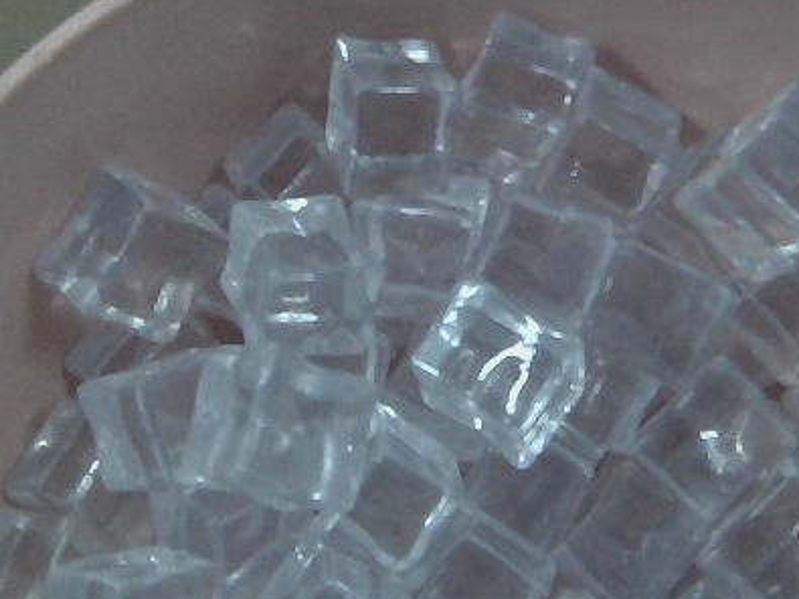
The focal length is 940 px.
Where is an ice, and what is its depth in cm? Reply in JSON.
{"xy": [132, 255], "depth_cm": 16.5}
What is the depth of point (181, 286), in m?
0.170
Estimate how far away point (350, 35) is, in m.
0.170
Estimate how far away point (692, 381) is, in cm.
16.6
